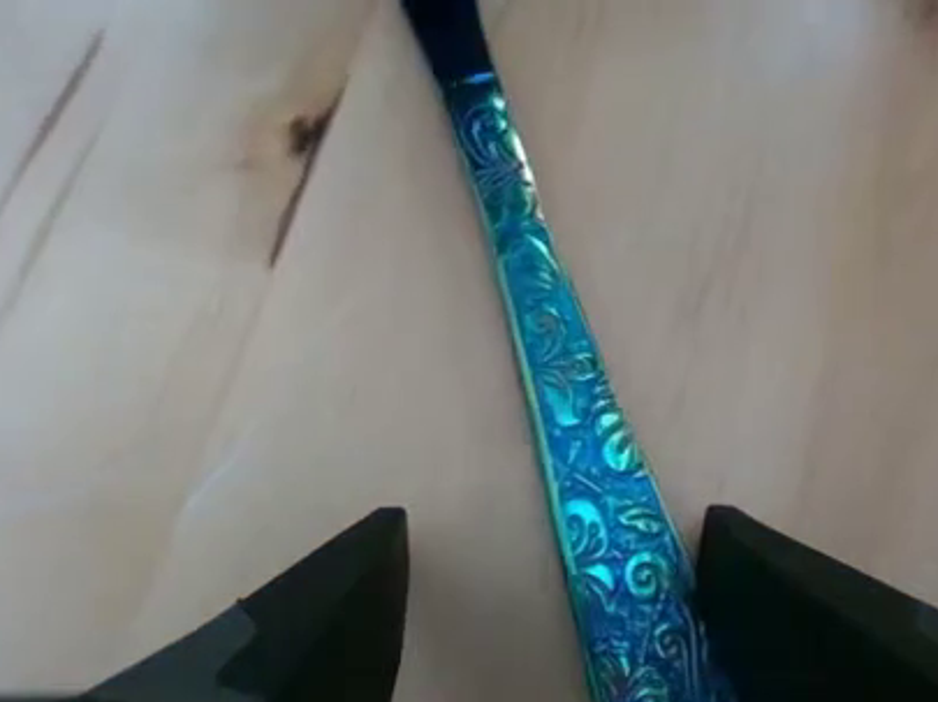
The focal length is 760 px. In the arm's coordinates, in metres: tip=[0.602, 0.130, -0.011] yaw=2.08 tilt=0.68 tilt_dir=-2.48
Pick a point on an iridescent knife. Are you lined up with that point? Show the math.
Iridescent knife: at (661, 693)
Spot straight below the gripper: (563, 540)
Offset right in the picture ≈ 0.012 m
Offset up in the picture ≈ -0.021 m
Picture right, in the arm's axes = (cos(yaw), sin(yaw)) = (cos(2.08), sin(2.08)) = (-0.487, 0.873)
Picture up, in the arm's axes = (-sin(yaw), cos(yaw)) = (-0.873, -0.487)
Move = offset right · picture right + offset up · picture up = 0.012 · (-0.487, 0.873) + (-0.021) · (-0.873, -0.487) = (0.012, 0.021) m
New position = tip + move = (0.602, 0.130) + (0.012, 0.021) = (0.614, 0.151) m
Length of the move = √(0.012² + 0.021²) = 0.024 m
Lined up (within 0.02 m)? 0.024 ≥ 0.02, so no
